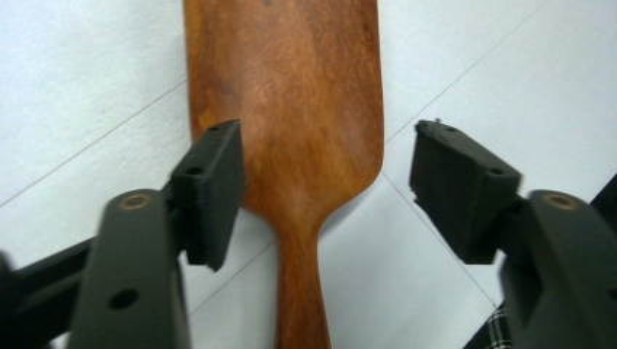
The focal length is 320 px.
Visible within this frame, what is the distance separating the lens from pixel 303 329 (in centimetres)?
12.3

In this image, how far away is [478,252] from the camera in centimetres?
8.5

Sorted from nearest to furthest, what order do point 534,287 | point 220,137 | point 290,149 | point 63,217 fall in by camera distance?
point 534,287, point 220,137, point 290,149, point 63,217

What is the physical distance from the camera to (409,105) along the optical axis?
18.0 centimetres

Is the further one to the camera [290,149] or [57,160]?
[57,160]

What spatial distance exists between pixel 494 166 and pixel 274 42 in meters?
0.10

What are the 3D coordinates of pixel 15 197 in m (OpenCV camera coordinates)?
(-0.135, 0.010, 0.144)

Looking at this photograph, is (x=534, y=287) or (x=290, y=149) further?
(x=290, y=149)

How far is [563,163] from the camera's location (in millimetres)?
190

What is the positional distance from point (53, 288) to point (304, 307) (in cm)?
8.1

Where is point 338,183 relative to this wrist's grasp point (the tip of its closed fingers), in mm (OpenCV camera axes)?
(8, 9, 27)

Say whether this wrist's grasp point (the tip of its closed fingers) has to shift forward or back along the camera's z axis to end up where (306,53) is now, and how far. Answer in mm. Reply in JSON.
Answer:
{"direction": "forward", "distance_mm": 27}

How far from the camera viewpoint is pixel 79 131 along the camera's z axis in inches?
6.00

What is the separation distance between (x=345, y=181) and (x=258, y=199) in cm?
3.8

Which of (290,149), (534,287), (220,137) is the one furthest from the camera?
(290,149)

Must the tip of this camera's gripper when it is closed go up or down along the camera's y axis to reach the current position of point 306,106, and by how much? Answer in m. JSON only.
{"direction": "up", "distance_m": 0.024}

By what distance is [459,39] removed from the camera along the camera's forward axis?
192mm

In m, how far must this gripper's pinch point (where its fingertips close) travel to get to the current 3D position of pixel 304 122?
0.03

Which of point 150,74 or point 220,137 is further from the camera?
point 150,74

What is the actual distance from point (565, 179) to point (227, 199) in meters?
0.20

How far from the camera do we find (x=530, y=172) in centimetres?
18.6

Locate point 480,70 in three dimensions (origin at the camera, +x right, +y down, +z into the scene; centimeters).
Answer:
(10.5, -6.4, 19.1)

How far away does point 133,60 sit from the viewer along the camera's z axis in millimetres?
161

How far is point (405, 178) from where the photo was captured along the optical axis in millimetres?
174

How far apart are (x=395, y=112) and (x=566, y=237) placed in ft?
0.41

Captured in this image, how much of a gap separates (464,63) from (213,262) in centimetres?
18.4

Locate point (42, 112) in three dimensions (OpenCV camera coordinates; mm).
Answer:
(-128, -30, 151)
